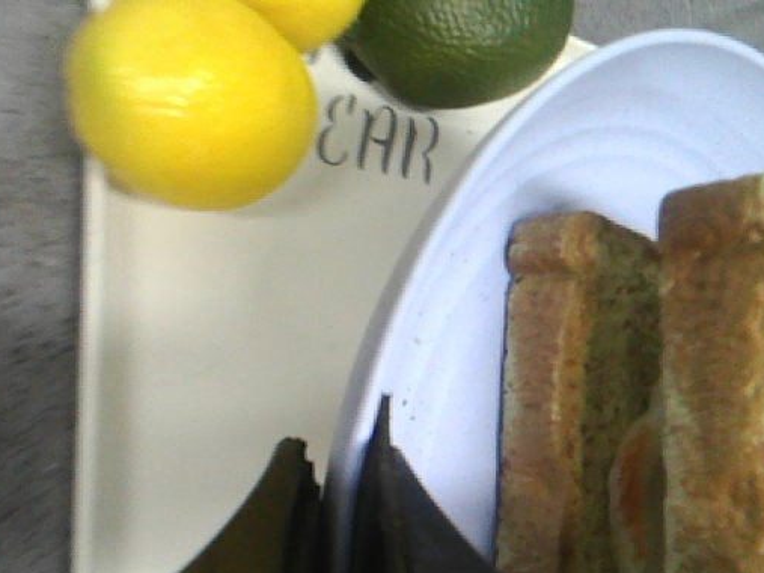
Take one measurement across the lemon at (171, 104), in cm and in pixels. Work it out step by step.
True size ≈ 6.7 cm
Edge pixels: (68, 104), (315, 104)
Size in pixels = 315 − 68 = 247 px
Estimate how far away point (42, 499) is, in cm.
19.6
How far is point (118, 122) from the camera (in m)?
0.180
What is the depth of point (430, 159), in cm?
30.4
